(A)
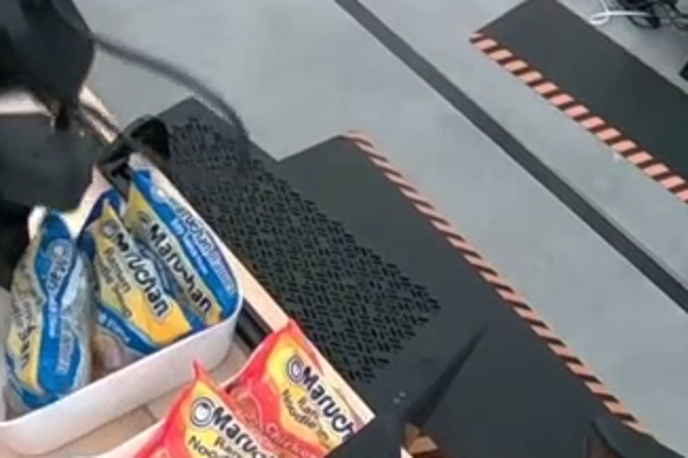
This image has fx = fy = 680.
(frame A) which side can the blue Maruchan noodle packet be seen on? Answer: left
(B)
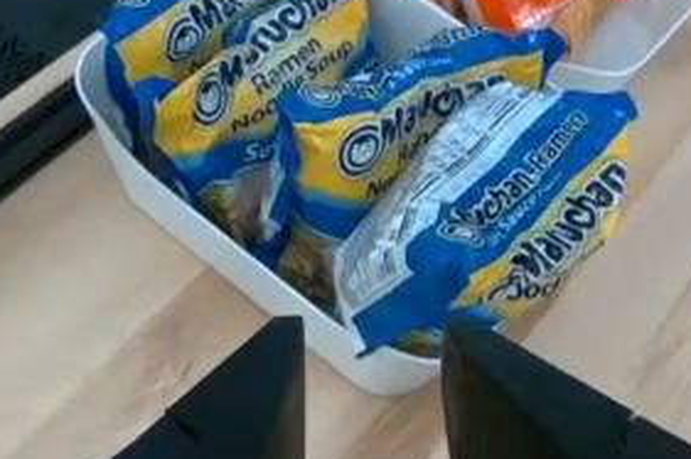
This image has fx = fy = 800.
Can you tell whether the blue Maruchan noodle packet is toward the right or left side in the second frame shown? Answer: right
